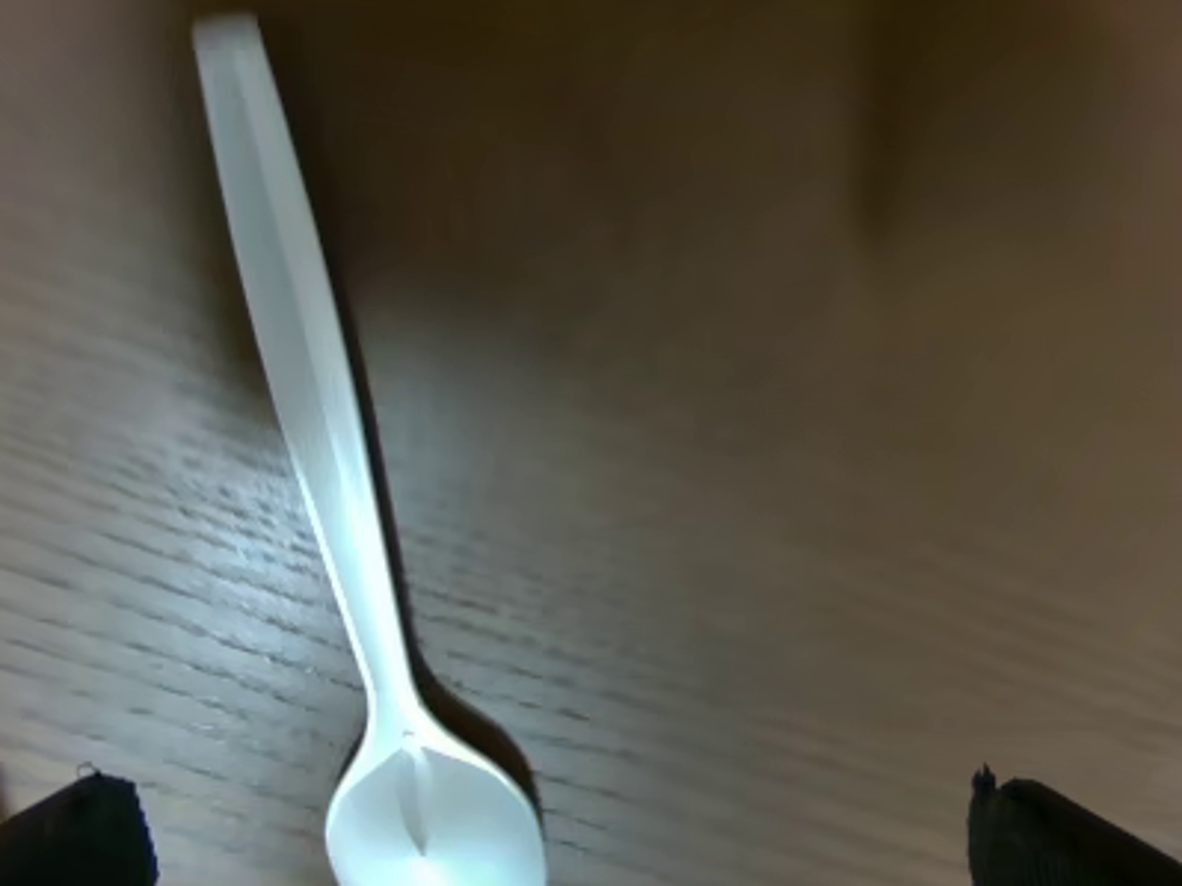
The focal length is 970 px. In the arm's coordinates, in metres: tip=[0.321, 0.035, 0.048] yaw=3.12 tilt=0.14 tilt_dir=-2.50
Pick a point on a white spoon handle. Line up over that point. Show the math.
White spoon handle: pixel (268, 208)
Spot straight below the gripper: (503, 561)
Gap right in the picture: about -0.031 m
Gap up in the picture: about 0.053 m
Picture right, in the arm's axes = (cos(yaw), sin(yaw)) = (cos(3.12), sin(3.12)) = (-1.000, 0.022)
Picture up, in the arm's axes = (-sin(yaw), cos(yaw)) = (-0.022, -1.000)
Move = gap right * picture right + gap up * picture up = -0.031 * (-1.000, 0.022) + 0.053 * (-0.022, -1.000) = (0.030, -0.054) m
New position = tip + move = (0.321, 0.035) + (0.030, -0.054) = (0.351, -0.019) m
Length of the move = sqrt(0.030^2 + (-0.054)^2) = 0.062 m
Lined up before moving (within 0.02 m)? 0.062 >= 0.02, so no
